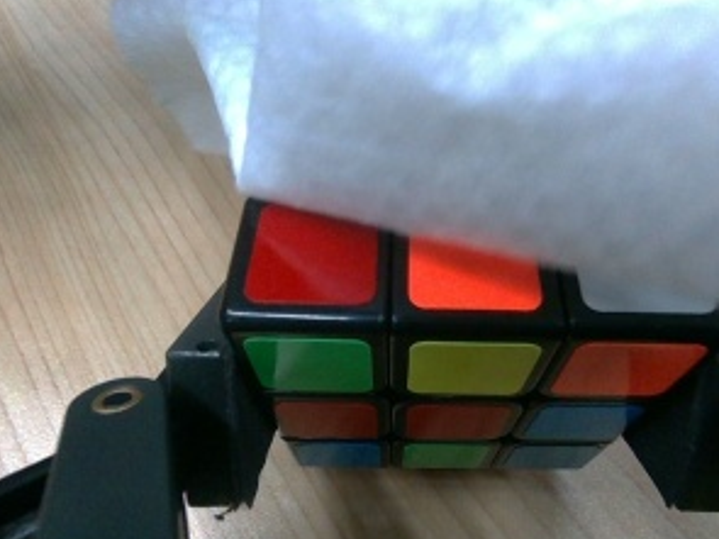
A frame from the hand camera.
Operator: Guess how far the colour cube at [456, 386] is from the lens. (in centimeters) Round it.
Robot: 7 cm.
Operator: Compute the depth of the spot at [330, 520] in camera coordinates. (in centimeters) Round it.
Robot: 11 cm.
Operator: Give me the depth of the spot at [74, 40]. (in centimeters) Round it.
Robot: 20 cm.
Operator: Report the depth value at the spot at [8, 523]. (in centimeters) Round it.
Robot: 6 cm.
